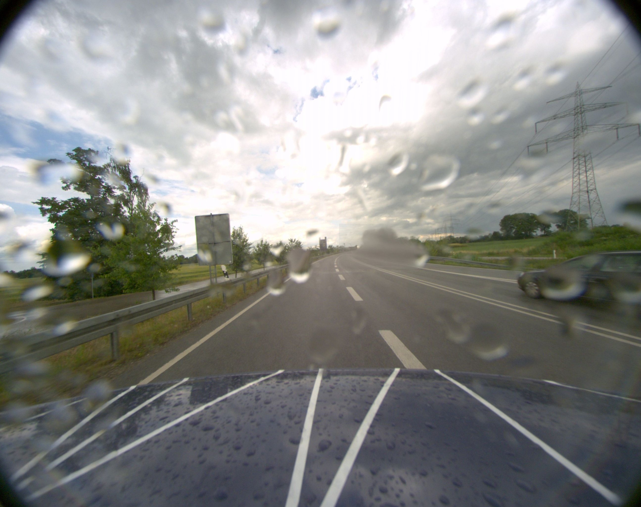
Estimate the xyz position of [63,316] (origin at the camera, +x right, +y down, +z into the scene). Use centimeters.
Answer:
(-1836, 426, 1598)

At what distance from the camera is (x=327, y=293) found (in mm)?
9297

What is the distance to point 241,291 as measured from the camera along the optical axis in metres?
11.2

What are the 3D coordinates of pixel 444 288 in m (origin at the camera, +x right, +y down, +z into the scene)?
(5.51, 1.46, 10.08)

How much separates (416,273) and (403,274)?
0.96 m

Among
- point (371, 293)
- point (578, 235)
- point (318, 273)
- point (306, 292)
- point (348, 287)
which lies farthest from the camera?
point (578, 235)

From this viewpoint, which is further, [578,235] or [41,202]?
[578,235]

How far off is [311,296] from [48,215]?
114 feet

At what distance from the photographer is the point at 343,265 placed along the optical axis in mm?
28645

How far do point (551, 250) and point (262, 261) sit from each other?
46.8m

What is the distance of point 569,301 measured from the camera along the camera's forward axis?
712cm

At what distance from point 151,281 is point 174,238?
2.76 meters

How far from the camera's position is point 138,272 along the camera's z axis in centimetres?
1120

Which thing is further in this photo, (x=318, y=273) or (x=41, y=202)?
(x=41, y=202)

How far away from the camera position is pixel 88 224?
984 inches

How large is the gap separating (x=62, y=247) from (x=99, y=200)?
691cm

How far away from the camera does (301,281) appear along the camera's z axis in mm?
13835

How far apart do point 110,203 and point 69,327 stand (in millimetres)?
24556

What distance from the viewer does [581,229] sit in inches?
1568

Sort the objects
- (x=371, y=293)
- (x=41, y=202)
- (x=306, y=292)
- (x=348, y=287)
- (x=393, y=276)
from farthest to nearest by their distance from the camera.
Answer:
(x=41, y=202), (x=393, y=276), (x=348, y=287), (x=306, y=292), (x=371, y=293)

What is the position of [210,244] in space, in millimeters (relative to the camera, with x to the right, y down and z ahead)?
(-5058, -540, 10266)

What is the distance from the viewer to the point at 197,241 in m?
10.3
